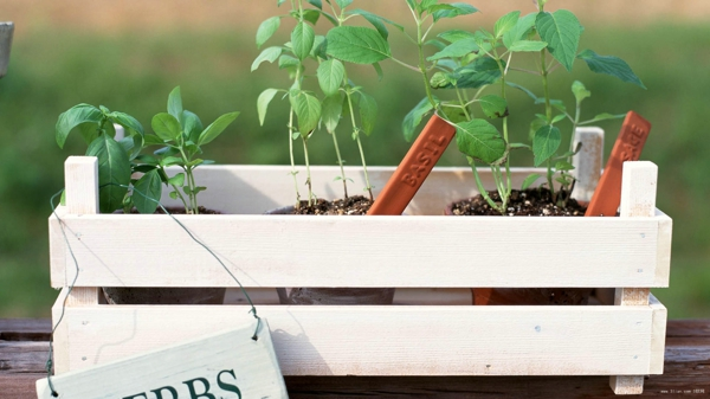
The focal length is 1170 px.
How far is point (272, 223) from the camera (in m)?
0.764
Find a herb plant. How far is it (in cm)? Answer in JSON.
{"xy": [131, 159], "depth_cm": 83.3}
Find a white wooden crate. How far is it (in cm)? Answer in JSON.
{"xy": [367, 262], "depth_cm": 77.1}
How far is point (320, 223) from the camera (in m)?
0.765
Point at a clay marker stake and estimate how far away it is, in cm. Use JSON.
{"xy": [615, 166], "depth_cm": 85.4}
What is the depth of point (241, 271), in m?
0.769
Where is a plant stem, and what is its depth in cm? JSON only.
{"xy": [546, 104], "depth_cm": 87.3}
